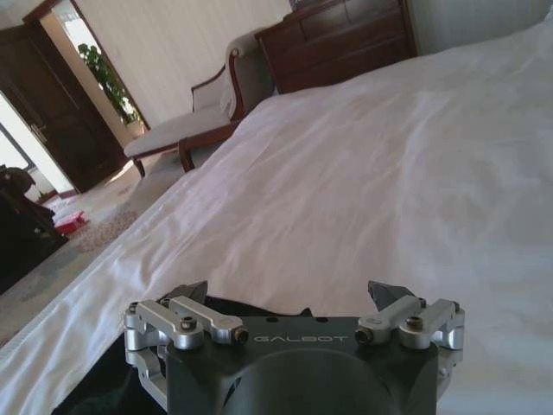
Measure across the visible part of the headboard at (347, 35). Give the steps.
True span ≈ 110.2 cm
Endpoints: (268, 63), (408, 14)
Span in pixels = √((408 - 268)² + (63 - 14)²) = 148 px
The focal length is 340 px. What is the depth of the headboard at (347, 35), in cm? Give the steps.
Distance = focal length × true span / span in pixels = 340 × 110.2 / 148 = 253.2 cm
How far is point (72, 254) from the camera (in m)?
2.707
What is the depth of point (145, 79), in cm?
389.7
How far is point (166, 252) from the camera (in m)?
0.675
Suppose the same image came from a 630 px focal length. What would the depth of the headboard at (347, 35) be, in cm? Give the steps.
Distance = focal length × true span / span in pixels = 630 × 110.2 / 148 = 469.1 cm
